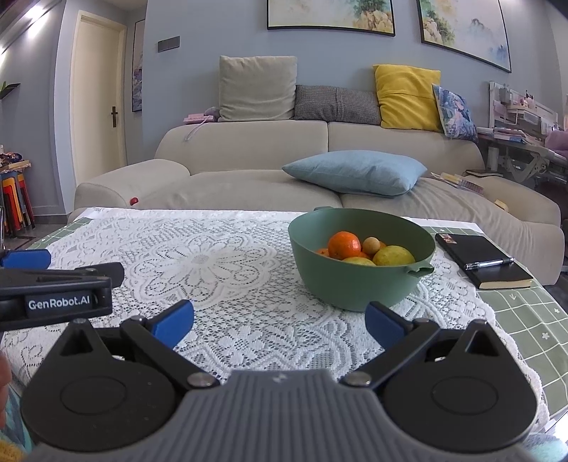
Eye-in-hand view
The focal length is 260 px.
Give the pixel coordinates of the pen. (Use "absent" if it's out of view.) (487, 263)
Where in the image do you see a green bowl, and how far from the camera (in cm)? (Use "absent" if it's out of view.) (355, 284), 28cm
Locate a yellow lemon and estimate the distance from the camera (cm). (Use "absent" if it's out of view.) (392, 256), 32cm
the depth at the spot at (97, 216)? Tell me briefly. From where the picture was taken, the spot at (97, 216) is about 69cm away.
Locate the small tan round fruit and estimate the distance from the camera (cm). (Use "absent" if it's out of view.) (371, 245), 36cm
